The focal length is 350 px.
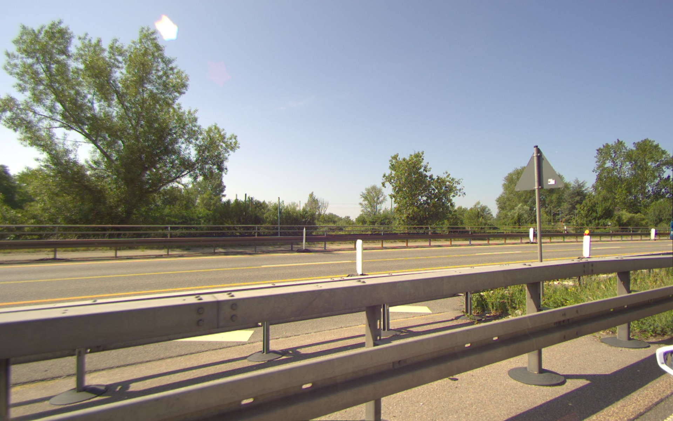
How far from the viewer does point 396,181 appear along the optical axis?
31662mm

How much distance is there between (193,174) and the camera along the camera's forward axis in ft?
80.4

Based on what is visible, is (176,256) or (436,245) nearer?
(176,256)

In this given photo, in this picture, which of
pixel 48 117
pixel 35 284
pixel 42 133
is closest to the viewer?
pixel 35 284

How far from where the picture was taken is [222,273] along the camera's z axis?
1098 cm

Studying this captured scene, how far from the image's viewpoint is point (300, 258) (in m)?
14.8

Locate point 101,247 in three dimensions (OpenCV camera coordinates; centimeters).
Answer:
(-1165, 161, 1693)

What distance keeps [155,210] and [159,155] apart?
223 inches

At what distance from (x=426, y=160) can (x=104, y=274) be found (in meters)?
26.6

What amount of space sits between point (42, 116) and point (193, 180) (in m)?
8.64

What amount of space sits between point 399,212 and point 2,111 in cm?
2798

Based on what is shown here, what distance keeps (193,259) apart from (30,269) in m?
4.85

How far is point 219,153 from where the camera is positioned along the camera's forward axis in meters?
22.1

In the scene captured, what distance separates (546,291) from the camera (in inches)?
269

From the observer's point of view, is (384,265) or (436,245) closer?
(384,265)

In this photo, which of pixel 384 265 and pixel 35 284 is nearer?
pixel 35 284

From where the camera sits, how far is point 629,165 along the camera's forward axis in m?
66.6

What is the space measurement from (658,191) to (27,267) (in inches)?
3698

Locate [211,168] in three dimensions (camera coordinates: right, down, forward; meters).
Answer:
(-8.24, -2.74, 22.39)

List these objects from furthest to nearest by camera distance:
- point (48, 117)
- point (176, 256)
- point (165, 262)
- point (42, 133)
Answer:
point (42, 133) → point (48, 117) → point (176, 256) → point (165, 262)

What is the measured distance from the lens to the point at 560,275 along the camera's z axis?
365 cm

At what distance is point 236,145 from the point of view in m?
24.8

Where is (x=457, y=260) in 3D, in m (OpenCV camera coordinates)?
(5.29, 2.03, 15.38)
